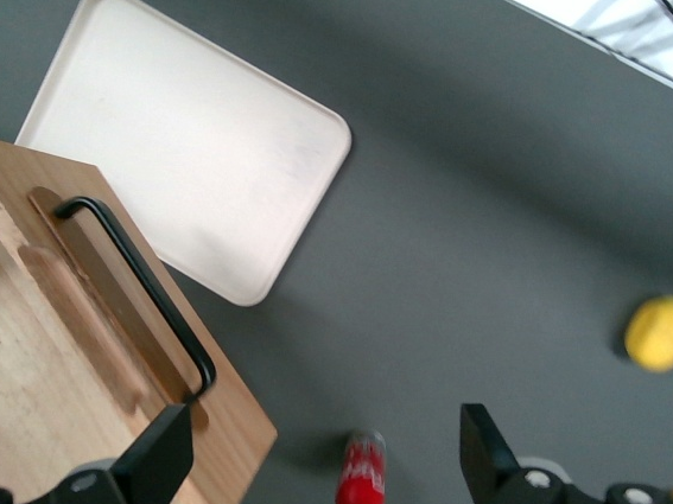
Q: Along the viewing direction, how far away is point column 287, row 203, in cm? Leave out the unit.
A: 57.9
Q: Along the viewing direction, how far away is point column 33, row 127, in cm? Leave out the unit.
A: 60.2
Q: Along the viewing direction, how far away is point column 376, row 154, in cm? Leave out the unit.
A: 56.3
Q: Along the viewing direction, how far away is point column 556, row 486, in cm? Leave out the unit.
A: 9.1
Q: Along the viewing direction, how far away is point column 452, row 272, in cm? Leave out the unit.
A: 56.4
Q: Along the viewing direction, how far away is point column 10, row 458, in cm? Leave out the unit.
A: 38.6
